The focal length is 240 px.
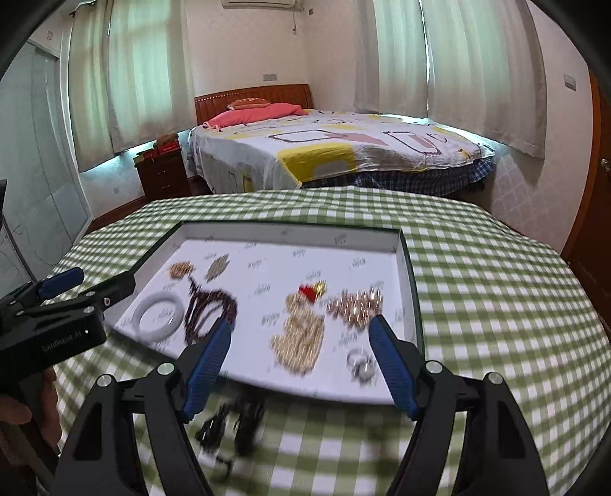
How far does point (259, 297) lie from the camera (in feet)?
0.80

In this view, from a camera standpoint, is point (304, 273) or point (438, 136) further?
point (438, 136)

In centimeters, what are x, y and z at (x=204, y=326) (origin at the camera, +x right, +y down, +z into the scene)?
(-9.3, 6.4, 21.3)

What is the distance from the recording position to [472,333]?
0.583 ft

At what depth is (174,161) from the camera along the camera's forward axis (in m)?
1.73

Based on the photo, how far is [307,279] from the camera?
0.26m

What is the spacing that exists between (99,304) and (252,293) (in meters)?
0.16

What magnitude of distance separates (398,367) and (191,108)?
247.7 centimetres

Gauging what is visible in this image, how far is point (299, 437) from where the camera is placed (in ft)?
0.43

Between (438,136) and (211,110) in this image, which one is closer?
(438,136)

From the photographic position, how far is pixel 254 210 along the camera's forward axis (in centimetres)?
39.8

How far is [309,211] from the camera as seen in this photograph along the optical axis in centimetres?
35.9

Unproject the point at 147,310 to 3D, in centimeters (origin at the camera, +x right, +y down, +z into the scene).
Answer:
(-18.0, 5.7, 23.3)

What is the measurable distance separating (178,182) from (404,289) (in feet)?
7.09

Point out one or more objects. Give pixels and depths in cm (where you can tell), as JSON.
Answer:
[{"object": "white bangle", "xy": [159, 314]}, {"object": "dark bead necklace", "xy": [208, 309]}, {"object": "shallow white tray", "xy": [290, 231], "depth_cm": 30.3}]

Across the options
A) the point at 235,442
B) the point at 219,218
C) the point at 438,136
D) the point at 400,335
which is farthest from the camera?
the point at 438,136

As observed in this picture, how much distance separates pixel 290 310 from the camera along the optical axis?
22.4 centimetres

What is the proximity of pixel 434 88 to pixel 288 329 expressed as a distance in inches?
69.74
